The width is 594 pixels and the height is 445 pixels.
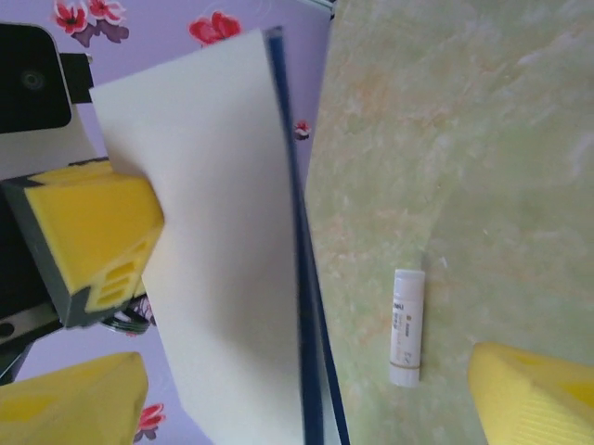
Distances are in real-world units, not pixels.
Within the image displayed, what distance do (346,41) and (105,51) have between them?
0.353 meters

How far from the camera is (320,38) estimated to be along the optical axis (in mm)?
644

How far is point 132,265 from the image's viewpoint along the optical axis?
4.60 inches

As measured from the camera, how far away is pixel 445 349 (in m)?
0.290

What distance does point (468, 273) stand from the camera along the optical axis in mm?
279

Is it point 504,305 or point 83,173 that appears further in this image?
point 504,305

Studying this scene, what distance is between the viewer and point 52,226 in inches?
4.07

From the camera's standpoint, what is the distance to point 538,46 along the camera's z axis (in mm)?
247

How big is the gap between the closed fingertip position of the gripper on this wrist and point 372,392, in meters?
0.317

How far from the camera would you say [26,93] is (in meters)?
0.150

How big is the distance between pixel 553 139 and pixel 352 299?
260 millimetres

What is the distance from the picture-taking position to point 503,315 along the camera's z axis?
248 millimetres

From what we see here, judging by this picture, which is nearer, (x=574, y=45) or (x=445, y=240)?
(x=574, y=45)

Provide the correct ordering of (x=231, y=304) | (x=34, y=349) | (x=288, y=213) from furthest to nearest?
(x=34, y=349) > (x=231, y=304) > (x=288, y=213)

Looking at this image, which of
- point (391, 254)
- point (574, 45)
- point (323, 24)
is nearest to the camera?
point (574, 45)

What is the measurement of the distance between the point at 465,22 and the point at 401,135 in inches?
4.38

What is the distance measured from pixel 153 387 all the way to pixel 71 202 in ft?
2.092

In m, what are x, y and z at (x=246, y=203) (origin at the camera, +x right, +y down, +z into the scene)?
(-0.012, -0.004, 0.080)

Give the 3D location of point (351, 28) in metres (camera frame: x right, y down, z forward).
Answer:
(0.071, -0.269, 0.496)

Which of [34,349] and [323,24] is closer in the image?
[34,349]

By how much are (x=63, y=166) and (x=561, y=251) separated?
0.910 feet

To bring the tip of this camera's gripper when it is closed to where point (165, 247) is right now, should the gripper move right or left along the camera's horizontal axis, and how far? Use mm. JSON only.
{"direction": "left", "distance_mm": 43}

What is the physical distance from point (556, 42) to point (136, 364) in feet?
0.981

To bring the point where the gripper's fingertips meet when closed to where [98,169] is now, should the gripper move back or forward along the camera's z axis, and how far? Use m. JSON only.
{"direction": "forward", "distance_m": 0.038}

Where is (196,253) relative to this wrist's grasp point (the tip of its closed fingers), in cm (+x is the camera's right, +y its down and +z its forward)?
(-3.0, -2.8, 0.6)

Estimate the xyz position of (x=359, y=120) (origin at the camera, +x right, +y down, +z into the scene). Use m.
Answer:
(0.075, -0.129, 0.450)

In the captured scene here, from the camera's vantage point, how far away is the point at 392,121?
39.0 centimetres
